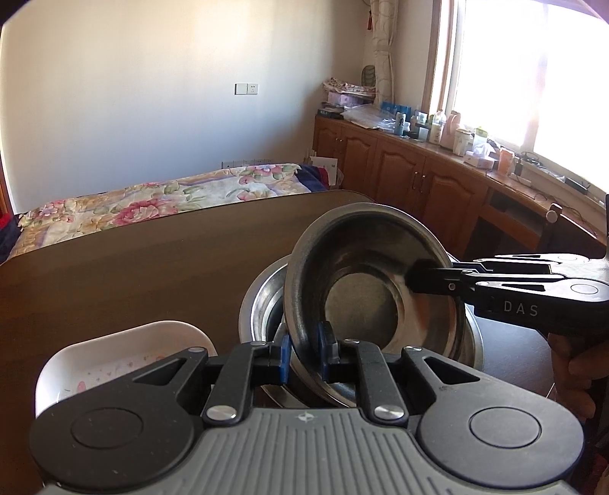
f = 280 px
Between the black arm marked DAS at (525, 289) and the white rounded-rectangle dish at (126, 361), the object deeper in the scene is the white rounded-rectangle dish.
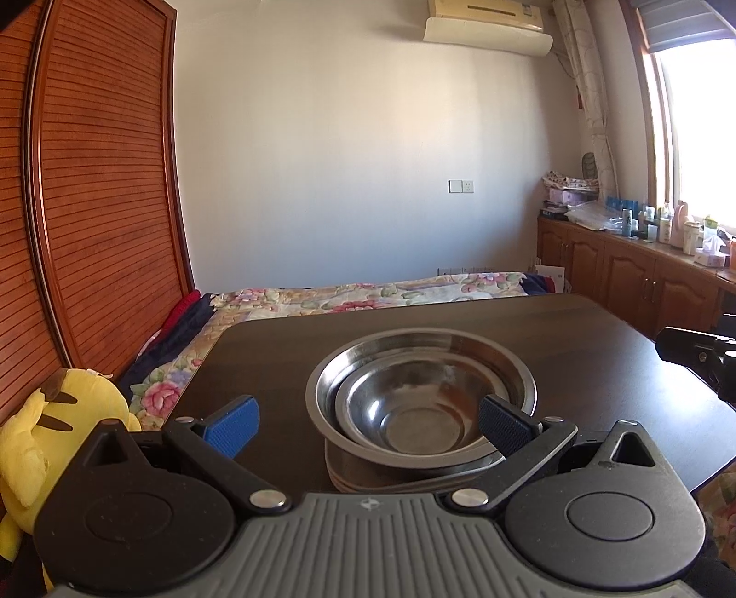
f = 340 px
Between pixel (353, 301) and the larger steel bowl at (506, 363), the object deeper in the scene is pixel (353, 301).
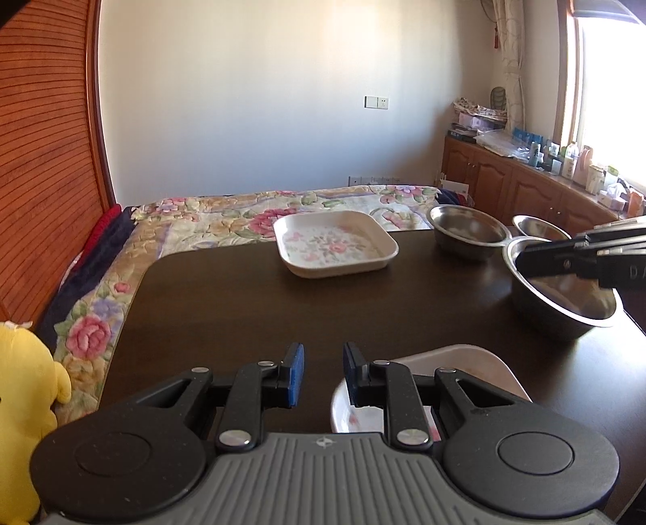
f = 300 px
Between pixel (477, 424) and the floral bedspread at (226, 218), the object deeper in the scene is the floral bedspread at (226, 218).
